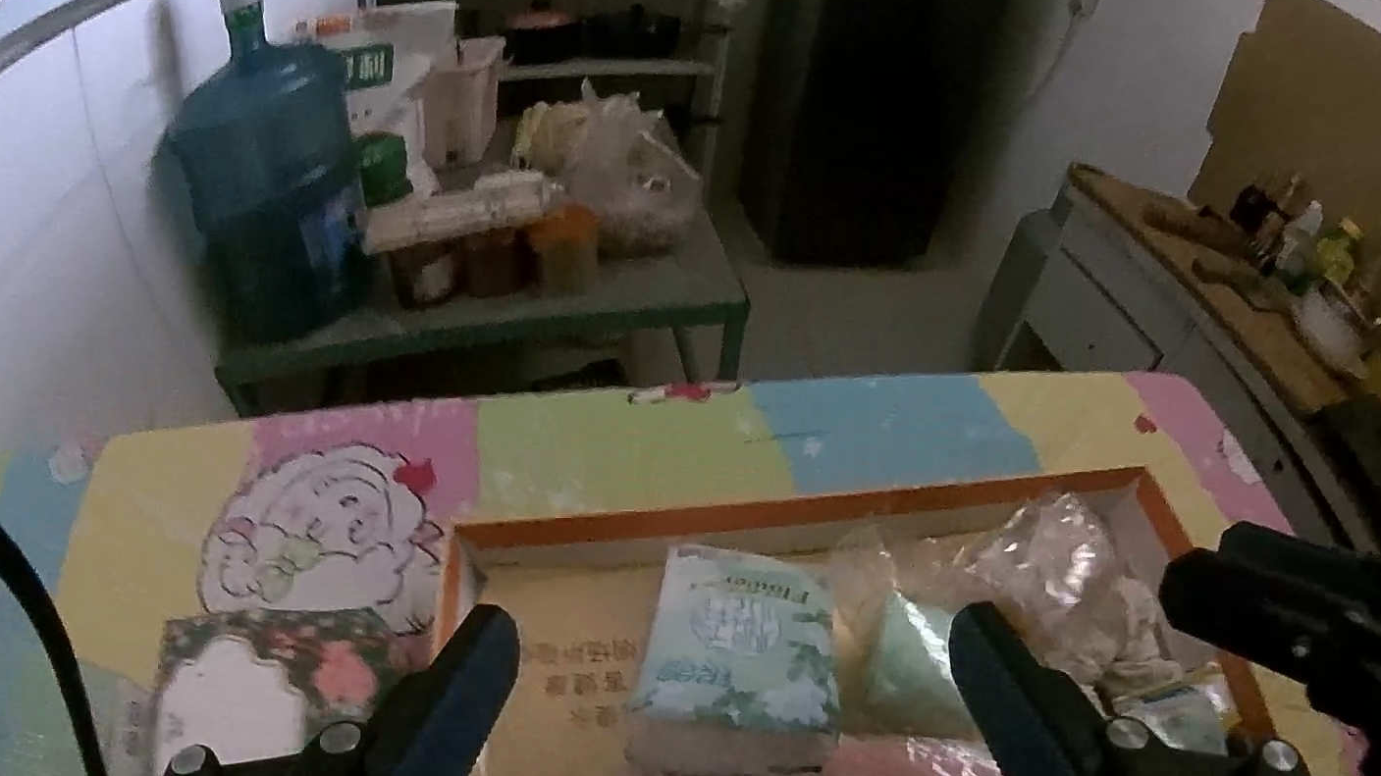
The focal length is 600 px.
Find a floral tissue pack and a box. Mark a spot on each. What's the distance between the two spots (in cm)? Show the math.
Floral tissue pack: pixel (735, 695), depth: about 13.8 cm
Box: pixel (577, 584), depth: about 19.9 cm
Difference across the image: about 5.6 cm
Depth difference = 19.9 - 13.8 = 6.1 cm
Total distance = sqrt(difference across the image^2 + depth difference^2) = sqrt(5.6^2 + 6.1^2) = 8.3 cm
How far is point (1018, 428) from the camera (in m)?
0.294
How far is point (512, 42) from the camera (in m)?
1.297
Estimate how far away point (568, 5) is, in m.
1.389
